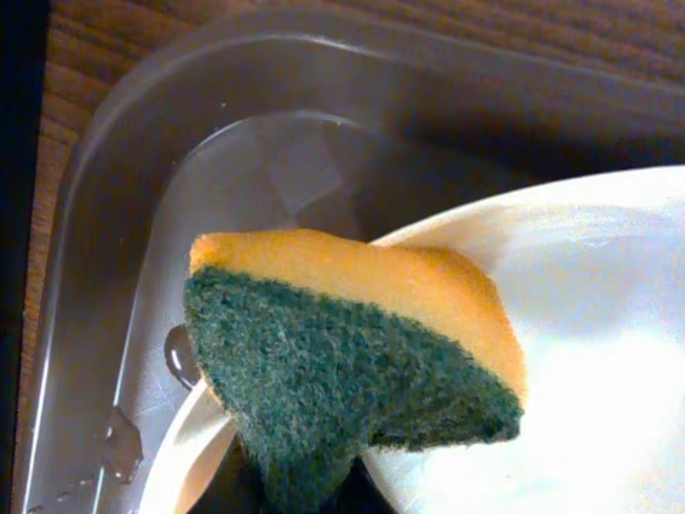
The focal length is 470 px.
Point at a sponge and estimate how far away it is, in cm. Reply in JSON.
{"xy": [358, 351], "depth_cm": 6.2}
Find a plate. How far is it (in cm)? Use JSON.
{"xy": [612, 252], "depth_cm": 7.6}
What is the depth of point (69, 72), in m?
0.107
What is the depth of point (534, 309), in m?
0.082
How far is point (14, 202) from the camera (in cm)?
11.0
